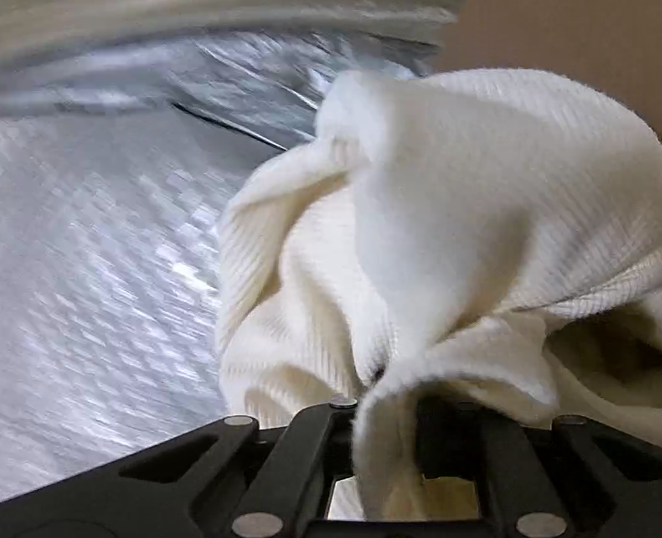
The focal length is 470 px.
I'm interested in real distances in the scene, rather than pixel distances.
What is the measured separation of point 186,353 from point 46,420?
473mm

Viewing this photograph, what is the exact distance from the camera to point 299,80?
111.1 cm

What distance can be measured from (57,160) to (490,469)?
1.331 m

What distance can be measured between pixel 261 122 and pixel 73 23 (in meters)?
0.666

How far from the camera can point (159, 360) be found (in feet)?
3.427

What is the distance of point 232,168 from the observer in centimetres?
101.8

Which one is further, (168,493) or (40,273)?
(40,273)

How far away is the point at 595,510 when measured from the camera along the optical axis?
0.060 m

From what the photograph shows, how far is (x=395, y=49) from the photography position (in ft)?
3.527

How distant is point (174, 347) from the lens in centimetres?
104.3

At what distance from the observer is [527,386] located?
9.3cm

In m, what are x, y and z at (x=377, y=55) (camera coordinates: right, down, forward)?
(0.099, -0.510, 1.079)

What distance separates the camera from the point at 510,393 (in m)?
0.094

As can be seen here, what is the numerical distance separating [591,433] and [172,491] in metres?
0.074

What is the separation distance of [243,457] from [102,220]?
113.6 centimetres

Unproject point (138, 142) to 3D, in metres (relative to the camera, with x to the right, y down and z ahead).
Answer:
(-0.481, -0.308, 1.103)

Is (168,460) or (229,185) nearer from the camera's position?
(168,460)

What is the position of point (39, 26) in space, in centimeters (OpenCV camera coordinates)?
(-89.6, -71.6, 112.4)

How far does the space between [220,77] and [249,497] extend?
121.4 cm

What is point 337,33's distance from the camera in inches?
42.47

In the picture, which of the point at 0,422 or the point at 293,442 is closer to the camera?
the point at 293,442
